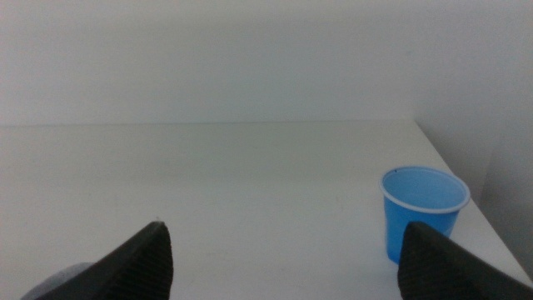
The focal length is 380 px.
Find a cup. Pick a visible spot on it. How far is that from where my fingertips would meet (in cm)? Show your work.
Where the fingertips would meet: at (284, 253), depth ≈ 11.9 cm
Cup: at (426, 194), depth ≈ 34.5 cm
Ahead = object depth - fingertip depth = 34.5 - 11.9 = 22.6 cm
Right of the fingertips ≈ 14.4 cm
Down from the fingertips ≈ 0.7 cm
Straight-line distance = √(ahead² + right² + down²) = √(22.6² + 14.4² + 0.7²) = 26.8 cm
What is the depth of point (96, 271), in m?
0.086
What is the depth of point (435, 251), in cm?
9.7
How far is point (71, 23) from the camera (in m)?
0.582
